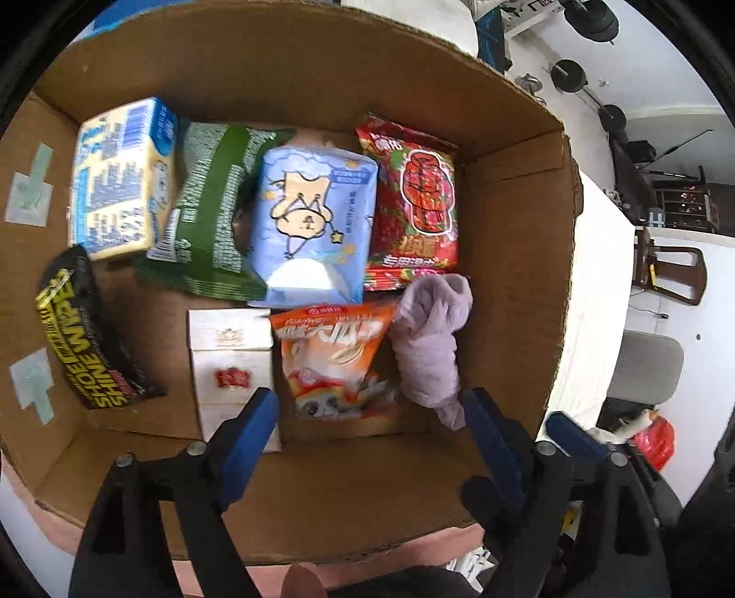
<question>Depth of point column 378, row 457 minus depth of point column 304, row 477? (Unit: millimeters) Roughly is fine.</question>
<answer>30</answer>
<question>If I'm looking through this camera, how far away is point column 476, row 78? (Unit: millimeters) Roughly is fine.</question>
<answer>97</answer>
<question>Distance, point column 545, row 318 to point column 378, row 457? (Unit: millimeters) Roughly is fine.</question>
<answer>148</answer>
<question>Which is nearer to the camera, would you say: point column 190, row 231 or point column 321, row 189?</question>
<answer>point column 190, row 231</answer>
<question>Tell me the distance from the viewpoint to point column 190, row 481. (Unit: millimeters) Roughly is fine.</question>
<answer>56</answer>
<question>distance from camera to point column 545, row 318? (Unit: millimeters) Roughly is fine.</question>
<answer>139</answer>
